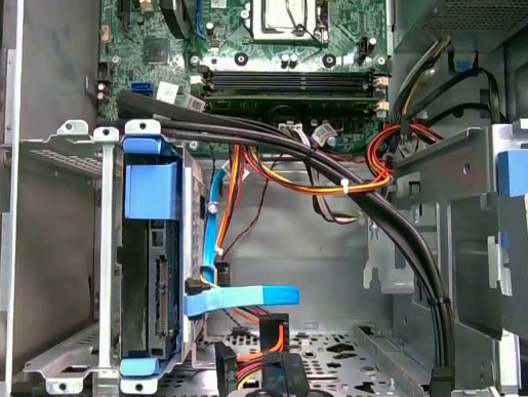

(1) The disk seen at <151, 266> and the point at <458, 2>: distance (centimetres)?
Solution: 26.6 centimeters.
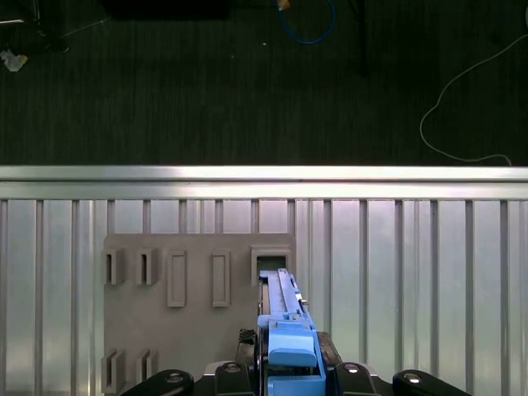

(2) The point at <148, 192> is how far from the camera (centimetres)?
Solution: 36.3 centimeters.
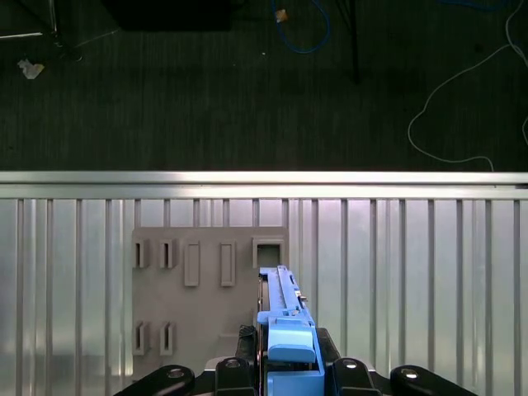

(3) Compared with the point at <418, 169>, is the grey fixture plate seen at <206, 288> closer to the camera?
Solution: Yes.
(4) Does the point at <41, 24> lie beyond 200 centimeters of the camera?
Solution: No.
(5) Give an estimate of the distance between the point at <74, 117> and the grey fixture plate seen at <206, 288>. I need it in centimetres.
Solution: 115.2 centimeters.
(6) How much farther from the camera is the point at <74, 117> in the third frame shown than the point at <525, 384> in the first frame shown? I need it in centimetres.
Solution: 107.3 centimeters.
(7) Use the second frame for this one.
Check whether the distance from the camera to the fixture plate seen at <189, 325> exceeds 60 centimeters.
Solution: No.
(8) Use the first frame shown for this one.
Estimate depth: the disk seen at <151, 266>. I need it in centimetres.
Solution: 19.5 centimeters.
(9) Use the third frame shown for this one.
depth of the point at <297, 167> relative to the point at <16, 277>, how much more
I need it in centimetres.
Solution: 84.0 centimeters.
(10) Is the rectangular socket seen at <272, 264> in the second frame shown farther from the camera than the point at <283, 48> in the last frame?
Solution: No.
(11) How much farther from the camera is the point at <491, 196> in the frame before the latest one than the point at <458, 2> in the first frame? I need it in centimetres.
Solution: 8.7 centimeters.
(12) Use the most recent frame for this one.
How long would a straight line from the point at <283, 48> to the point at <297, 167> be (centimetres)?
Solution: 47.0 centimeters.
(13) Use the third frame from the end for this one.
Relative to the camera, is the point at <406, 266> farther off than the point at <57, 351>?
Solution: Yes.
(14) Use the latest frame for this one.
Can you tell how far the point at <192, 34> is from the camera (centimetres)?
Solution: 126.7 centimeters.
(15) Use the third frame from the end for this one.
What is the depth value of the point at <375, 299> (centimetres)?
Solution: 34.8 centimeters.
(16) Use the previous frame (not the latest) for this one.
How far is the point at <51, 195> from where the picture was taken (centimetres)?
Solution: 36.3 centimeters.
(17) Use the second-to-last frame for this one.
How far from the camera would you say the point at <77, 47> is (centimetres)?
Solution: 119.6 centimeters.
